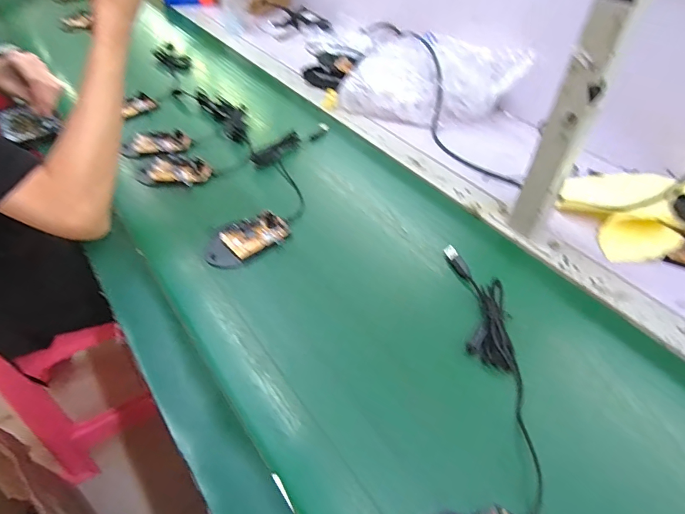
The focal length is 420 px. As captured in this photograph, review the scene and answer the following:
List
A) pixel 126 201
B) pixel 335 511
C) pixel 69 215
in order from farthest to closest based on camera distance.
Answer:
pixel 126 201 → pixel 69 215 → pixel 335 511

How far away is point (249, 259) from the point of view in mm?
511

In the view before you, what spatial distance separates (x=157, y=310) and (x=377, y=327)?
23.9cm

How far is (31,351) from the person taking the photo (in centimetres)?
75.7

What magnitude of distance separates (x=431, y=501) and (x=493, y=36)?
75.3 cm

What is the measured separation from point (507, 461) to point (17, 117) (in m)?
0.883

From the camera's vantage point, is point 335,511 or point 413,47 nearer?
point 335,511

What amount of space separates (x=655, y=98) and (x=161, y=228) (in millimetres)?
761

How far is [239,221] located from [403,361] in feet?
0.894

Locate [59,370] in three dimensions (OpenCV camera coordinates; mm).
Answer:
(-787, 317, 1184)

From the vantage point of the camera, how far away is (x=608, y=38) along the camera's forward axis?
14.51 inches

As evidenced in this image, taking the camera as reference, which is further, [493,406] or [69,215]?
[69,215]

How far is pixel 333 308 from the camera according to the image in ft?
1.542

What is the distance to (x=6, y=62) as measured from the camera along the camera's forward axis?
0.640 metres

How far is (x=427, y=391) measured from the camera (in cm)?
40.7

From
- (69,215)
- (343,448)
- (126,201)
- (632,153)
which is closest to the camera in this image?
(343,448)

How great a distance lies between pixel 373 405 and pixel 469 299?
166 millimetres

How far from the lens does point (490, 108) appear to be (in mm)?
759

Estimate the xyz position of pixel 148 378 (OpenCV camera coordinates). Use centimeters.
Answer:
(-18.4, 11.5, 40.2)

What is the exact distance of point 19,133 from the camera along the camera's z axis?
680 mm

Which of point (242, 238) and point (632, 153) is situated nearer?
point (242, 238)

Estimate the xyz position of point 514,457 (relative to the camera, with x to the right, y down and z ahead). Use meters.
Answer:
(0.146, 0.170, 0.353)

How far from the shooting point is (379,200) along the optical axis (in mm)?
596
